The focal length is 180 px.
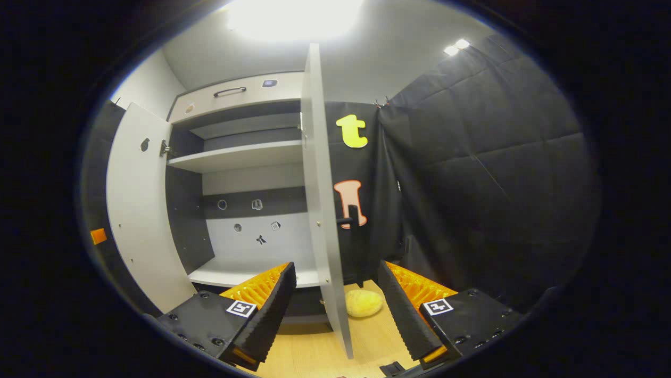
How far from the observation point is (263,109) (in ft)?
1.446

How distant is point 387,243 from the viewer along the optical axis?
98.9cm

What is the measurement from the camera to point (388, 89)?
1.130 metres

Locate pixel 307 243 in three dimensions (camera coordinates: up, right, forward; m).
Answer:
(-0.266, -0.120, 0.700)

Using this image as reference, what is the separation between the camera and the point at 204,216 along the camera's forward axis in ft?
1.892

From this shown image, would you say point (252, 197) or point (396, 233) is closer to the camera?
point (252, 197)

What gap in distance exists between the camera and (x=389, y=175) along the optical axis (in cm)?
106.1

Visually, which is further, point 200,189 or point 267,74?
point 200,189

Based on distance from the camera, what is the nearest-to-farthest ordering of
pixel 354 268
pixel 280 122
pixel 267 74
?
pixel 267 74 → pixel 280 122 → pixel 354 268

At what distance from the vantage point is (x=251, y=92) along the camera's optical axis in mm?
391

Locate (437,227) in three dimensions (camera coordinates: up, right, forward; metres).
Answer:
(-0.224, 0.531, 0.759)

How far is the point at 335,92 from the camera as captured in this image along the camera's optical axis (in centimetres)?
109.0

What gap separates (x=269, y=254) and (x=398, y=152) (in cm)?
95.2

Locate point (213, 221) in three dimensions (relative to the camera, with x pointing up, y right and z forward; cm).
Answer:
(-15.3, -52.7, 59.5)

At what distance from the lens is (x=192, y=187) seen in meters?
0.508

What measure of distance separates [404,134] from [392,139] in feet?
0.410

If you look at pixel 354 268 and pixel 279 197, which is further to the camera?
pixel 354 268

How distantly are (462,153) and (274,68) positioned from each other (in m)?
0.787

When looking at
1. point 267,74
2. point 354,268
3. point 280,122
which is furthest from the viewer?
point 354,268

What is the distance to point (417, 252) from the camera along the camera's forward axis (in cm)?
91.1

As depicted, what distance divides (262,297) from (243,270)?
612 millimetres

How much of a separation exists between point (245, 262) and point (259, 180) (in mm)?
408

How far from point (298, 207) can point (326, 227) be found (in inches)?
21.47
